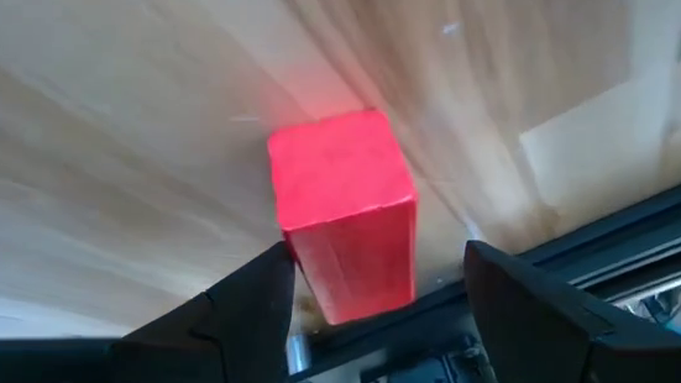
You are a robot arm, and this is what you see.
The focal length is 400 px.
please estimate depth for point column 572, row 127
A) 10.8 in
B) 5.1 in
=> B)
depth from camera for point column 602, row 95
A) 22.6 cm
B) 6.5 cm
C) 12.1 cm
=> C)
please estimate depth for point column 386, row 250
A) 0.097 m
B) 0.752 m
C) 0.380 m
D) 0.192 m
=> A)
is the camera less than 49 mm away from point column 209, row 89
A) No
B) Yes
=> A)
